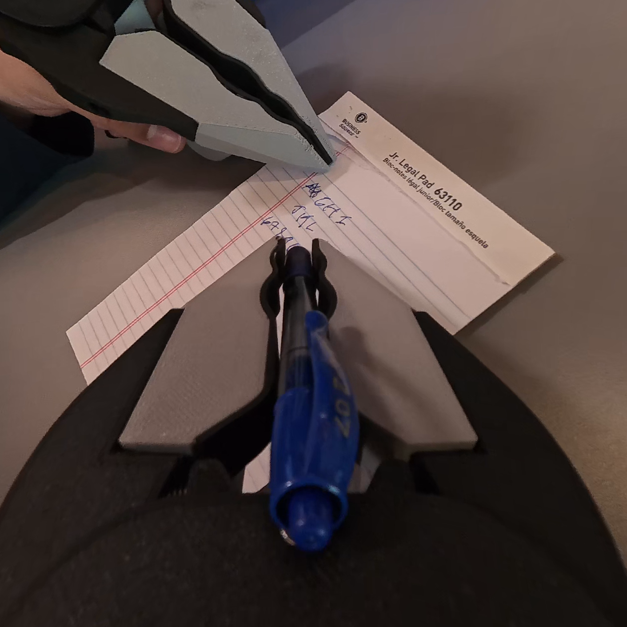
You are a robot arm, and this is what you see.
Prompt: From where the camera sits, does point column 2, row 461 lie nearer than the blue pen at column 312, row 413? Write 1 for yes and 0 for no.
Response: 0

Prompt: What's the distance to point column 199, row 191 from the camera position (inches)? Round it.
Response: Around 8 inches.

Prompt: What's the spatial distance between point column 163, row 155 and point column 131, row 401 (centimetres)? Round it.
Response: About 20 centimetres, straight-line.

